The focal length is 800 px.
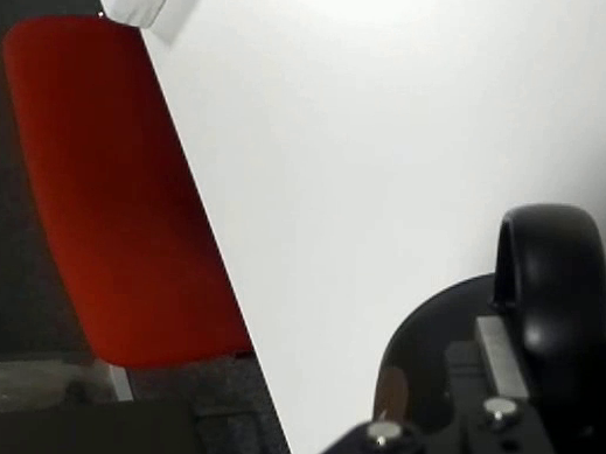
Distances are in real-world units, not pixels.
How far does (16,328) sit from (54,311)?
314 millimetres

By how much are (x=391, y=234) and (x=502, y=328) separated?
31.7cm

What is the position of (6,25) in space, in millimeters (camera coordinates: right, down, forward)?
(-1057, -724, 3113)

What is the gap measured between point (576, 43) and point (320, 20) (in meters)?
0.206

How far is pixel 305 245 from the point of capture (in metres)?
0.542

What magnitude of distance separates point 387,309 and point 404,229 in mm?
50

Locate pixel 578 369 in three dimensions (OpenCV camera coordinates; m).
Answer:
(0.054, 0.028, 0.149)

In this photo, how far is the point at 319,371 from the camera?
0.520m

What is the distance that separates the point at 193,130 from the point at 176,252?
16.0 cm

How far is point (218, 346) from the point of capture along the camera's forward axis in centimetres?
72.6

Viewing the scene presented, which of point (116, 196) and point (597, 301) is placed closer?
point (597, 301)

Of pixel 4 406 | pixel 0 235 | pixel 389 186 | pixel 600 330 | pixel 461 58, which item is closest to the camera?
pixel 600 330

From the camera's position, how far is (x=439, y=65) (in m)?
0.458

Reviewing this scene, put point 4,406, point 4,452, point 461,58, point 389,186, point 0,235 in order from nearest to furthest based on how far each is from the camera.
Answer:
point 461,58, point 389,186, point 4,452, point 4,406, point 0,235

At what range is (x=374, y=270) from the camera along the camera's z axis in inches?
19.18

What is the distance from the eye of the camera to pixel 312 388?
52.6 centimetres

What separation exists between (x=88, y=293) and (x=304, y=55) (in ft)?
1.034

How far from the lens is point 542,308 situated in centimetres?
15.2

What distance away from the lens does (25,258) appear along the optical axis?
2.847 meters

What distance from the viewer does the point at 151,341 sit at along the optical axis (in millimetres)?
710

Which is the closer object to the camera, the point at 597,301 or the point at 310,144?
the point at 597,301

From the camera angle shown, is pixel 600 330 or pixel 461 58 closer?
pixel 600 330

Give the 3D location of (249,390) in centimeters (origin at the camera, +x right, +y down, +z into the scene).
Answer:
(-12.0, 37.9, 185.0)
